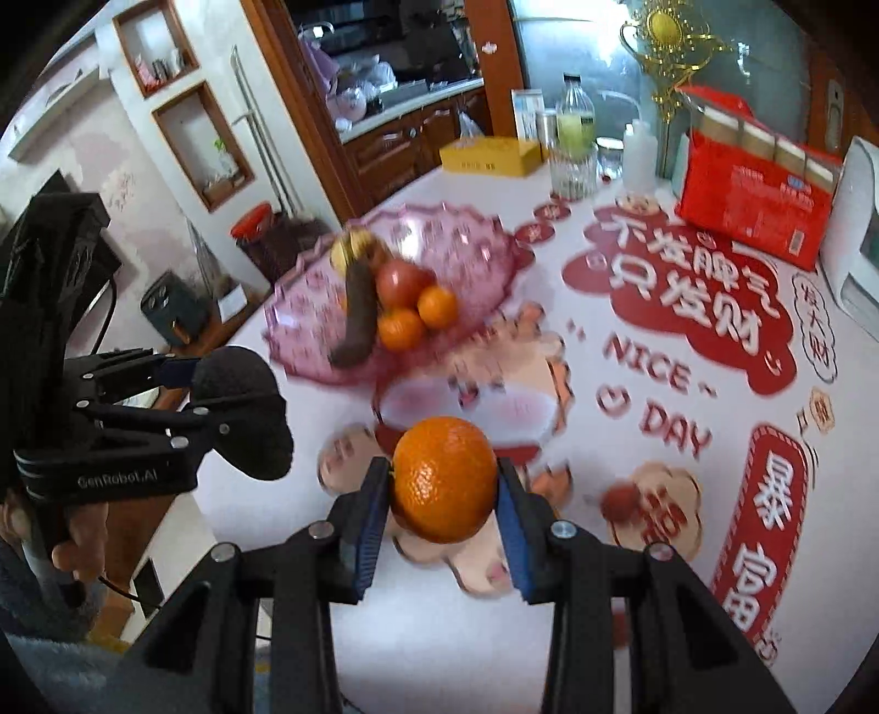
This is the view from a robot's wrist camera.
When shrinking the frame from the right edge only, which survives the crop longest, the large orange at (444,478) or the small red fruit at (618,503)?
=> the large orange
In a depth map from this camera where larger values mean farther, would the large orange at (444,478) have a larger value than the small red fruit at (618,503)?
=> no
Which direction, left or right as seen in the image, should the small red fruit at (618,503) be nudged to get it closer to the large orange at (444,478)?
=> left
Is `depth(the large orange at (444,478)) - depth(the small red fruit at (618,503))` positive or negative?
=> negative
